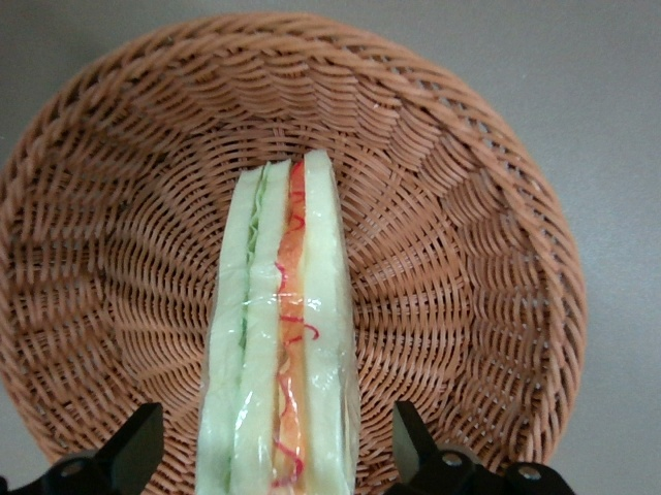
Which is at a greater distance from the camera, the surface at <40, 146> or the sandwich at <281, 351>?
the surface at <40, 146>
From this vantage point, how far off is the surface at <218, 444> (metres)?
around 0.131 metres
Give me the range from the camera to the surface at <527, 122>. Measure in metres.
around 0.205 metres
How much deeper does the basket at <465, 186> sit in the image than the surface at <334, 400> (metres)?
around 0.047 metres
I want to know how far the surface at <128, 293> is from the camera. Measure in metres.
around 0.237 metres
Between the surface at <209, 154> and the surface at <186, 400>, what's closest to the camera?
the surface at <209, 154>
